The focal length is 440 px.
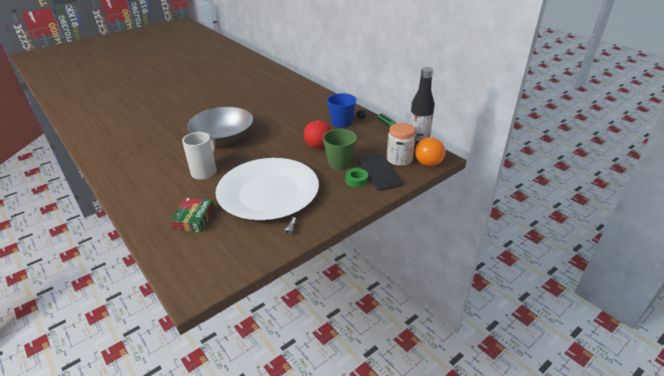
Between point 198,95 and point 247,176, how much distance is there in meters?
0.565

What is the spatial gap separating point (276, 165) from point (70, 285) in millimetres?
1511

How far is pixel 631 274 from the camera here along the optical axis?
1.725 metres

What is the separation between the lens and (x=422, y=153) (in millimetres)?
1121

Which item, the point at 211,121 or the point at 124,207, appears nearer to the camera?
the point at 124,207

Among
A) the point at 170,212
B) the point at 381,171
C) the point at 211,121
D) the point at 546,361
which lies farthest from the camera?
the point at 546,361

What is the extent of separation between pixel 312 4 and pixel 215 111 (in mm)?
676

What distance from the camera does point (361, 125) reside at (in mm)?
1337

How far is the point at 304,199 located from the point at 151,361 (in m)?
1.172

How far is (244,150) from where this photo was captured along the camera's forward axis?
1.234 metres

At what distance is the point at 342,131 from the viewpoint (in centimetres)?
116.1

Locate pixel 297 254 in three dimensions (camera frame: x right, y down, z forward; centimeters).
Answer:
(-7.3, 13.8, 90.9)

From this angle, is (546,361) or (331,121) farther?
(546,361)

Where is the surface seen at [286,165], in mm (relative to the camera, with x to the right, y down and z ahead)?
(-118, -58, 1144)

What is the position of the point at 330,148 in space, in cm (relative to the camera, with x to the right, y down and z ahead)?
(-0.3, -10.0, 110.6)

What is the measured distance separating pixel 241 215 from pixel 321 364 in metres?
0.986

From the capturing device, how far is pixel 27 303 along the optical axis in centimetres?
198.2

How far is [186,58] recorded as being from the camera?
1.815 metres

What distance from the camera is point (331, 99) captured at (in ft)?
4.361

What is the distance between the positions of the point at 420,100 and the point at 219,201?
0.561 meters

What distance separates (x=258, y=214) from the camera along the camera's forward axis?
0.996m

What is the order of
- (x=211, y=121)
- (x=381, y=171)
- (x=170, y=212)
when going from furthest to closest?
(x=211, y=121), (x=381, y=171), (x=170, y=212)

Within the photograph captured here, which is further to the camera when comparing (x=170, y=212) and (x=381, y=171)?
(x=381, y=171)
